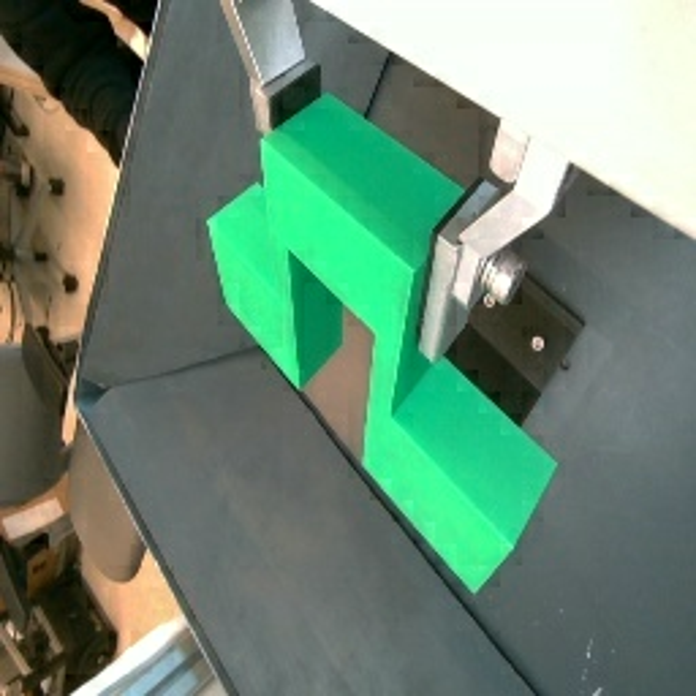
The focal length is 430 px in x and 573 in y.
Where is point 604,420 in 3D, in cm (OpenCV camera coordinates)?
(22.4, 4.6, 35.6)

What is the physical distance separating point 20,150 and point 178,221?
2601 millimetres

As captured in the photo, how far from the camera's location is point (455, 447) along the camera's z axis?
0.475ft

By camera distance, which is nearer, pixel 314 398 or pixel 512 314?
pixel 512 314

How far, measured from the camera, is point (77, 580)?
261.6 cm

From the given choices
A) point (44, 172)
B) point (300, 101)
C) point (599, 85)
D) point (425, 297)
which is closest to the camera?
point (599, 85)

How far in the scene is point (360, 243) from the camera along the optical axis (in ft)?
0.392

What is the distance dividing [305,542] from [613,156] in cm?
43.6

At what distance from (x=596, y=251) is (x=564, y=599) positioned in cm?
23.4

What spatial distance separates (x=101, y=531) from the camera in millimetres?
1353

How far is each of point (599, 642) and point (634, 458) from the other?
0.129 m

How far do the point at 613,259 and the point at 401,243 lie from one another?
314mm

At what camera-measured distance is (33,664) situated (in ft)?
7.876

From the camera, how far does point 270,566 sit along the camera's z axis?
44.4 centimetres

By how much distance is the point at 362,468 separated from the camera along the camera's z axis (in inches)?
19.18

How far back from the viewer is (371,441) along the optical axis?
0.542ft

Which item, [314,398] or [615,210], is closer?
[615,210]

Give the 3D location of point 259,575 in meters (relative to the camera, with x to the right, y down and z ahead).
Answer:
(-0.084, 0.178, 0.441)

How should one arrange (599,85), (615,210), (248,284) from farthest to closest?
(615,210)
(248,284)
(599,85)

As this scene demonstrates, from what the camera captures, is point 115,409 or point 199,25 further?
point 115,409

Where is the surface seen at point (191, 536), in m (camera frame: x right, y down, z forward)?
(-0.162, 0.155, 0.459)

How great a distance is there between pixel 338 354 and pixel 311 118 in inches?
14.16

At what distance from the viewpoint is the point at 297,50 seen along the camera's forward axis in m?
0.136
